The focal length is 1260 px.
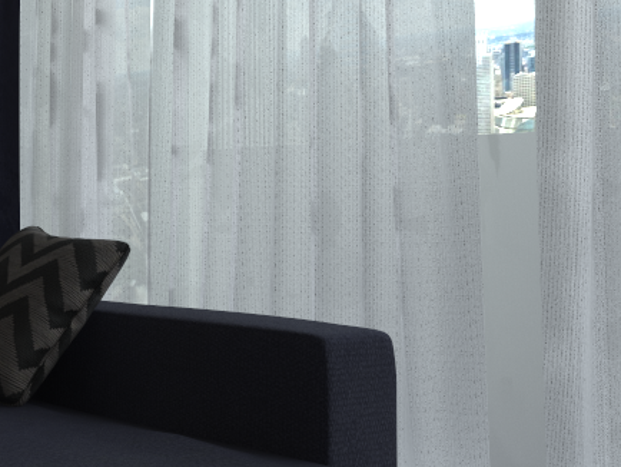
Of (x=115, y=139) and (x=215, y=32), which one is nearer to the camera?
(x=215, y=32)

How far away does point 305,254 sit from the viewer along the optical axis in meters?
3.09

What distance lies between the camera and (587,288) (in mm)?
2472

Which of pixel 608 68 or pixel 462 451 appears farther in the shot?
pixel 462 451

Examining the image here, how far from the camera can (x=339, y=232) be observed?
297 cm

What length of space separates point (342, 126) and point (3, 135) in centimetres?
140

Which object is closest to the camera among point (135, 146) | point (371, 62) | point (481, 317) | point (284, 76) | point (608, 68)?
point (608, 68)

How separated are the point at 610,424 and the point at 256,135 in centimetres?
116

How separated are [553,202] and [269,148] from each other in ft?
2.88

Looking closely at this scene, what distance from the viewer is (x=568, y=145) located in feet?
8.19

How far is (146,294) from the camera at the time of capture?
3475mm

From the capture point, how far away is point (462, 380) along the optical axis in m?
2.73

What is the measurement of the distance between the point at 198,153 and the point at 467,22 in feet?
3.03

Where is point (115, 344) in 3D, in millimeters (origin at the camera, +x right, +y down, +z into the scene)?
(-383, 217, 2494)

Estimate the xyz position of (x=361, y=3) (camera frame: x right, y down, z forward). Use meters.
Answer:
(0.12, -0.53, 2.89)

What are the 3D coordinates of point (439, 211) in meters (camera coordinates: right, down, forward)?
(0.28, -0.05, 2.79)

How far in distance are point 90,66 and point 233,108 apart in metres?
0.62

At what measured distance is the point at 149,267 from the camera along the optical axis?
3463 millimetres

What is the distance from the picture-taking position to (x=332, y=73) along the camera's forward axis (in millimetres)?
2966

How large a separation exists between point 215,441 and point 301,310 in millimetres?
874

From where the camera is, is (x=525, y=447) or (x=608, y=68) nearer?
(x=608, y=68)

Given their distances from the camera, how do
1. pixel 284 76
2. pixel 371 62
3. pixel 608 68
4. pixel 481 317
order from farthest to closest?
pixel 284 76, pixel 371 62, pixel 481 317, pixel 608 68

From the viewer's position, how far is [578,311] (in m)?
2.49
